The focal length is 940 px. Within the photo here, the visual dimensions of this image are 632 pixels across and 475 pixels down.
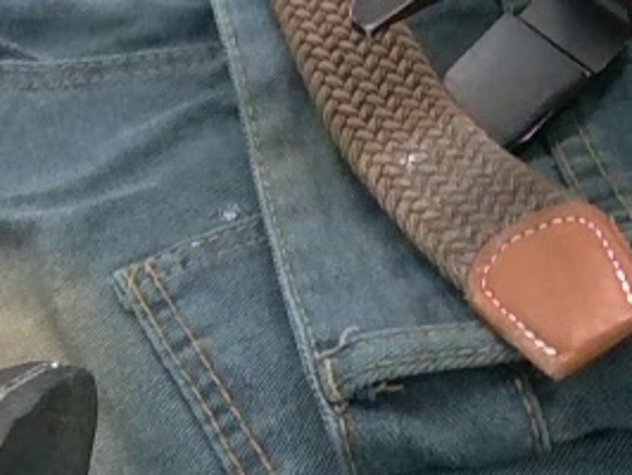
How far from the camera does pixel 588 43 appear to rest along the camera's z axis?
23.9cm

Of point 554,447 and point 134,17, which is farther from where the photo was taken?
point 134,17

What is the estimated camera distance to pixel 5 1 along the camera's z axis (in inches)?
11.91

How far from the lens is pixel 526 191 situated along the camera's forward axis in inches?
8.39

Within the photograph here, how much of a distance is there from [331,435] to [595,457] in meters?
0.057

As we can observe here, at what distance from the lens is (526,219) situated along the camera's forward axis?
0.684 ft

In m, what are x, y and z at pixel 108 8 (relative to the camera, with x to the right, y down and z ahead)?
(-0.064, -0.070, 0.301)

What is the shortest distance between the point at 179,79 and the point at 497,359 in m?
0.136

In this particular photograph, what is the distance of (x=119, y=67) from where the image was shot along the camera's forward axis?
0.289 m

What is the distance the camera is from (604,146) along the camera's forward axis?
0.239 meters

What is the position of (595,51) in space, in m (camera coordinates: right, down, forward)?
(0.070, -0.046, 0.238)

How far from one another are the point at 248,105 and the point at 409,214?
0.062 meters

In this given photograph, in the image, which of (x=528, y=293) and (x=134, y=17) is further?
(x=134, y=17)

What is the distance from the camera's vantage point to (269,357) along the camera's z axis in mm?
222

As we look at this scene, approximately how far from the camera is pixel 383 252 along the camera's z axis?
0.736ft

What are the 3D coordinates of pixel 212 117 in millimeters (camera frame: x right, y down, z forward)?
(-29, -33, 273)

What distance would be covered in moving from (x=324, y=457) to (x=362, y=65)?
100mm

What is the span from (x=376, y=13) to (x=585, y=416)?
0.093m

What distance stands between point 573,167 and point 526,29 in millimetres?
38

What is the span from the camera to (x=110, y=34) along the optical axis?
296 millimetres
